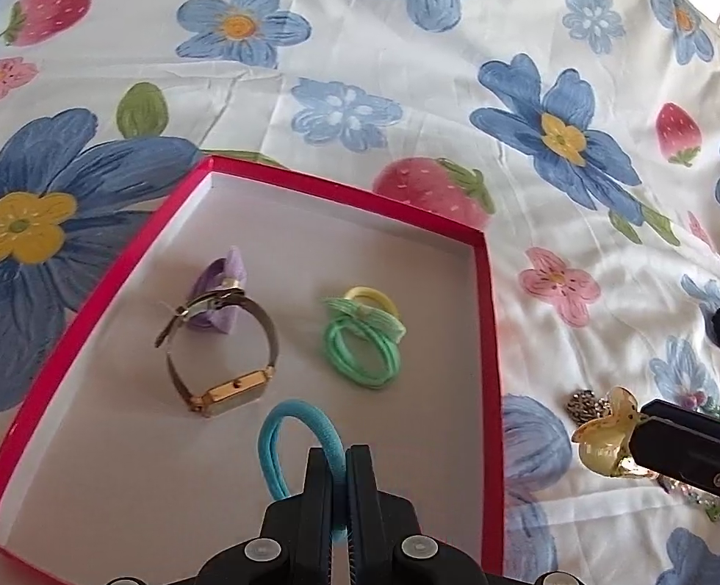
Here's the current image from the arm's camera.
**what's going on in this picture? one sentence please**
a black gripper is holding a blue hair tie over a white box with a red rim, which has a watch and some hair ties in it and sits on a flowery cloth.

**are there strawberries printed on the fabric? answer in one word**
yes

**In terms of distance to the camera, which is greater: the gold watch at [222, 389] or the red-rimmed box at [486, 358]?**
Of the two, the gold watch at [222, 389] and the red-rimmed box at [486, 358], the farther is the red-rimmed box.

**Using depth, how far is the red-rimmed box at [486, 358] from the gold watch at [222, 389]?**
Measured in 3D, the distance from the red-rimmed box at [486, 358] to the gold watch at [222, 389] is 14.7 cm.

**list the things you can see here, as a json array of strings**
["white box with red rim", "gold watch", "purple hair tie with a bow", "green hair tie with a bow", "yellow hair tie", "blue hair tie", "black gripper", "shiny gold-colored item", "floral cloth"]

